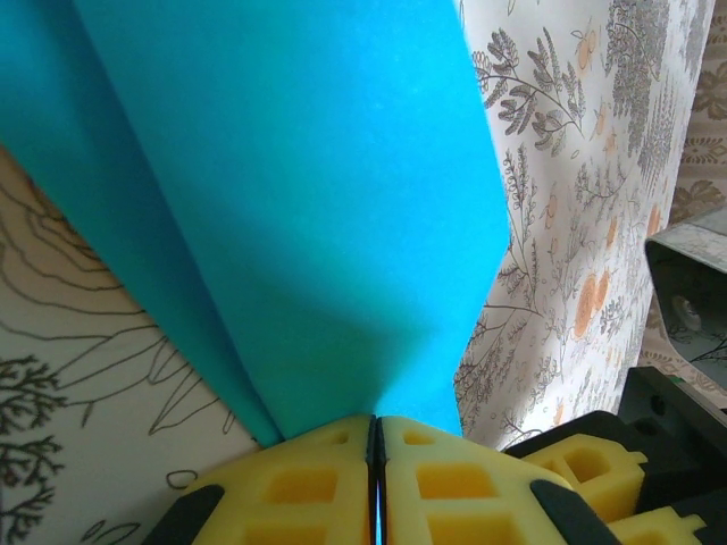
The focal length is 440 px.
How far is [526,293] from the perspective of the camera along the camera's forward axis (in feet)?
0.566

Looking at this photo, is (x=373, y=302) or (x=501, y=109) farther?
(x=501, y=109)

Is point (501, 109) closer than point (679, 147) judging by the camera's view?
Yes

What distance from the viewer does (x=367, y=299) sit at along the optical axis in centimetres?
8.4

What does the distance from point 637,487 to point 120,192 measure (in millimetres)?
141

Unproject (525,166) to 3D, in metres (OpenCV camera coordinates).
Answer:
(0.053, -0.036, 0.147)

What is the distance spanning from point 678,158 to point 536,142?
44.8 centimetres

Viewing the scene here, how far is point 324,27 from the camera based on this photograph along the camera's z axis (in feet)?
0.215

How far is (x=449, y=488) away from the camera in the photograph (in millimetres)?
72

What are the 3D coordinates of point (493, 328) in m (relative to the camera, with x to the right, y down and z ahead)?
(0.043, 0.019, 0.152)

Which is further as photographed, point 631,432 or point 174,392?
point 631,432

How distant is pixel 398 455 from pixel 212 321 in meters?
0.036

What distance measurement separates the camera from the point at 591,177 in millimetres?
216

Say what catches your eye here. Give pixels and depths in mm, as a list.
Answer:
- paper (295, 193): 68 mm

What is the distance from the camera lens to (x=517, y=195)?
14.7cm

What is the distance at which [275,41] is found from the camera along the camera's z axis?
61mm

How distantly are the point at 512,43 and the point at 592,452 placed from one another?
0.395 feet

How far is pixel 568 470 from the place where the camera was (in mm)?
128
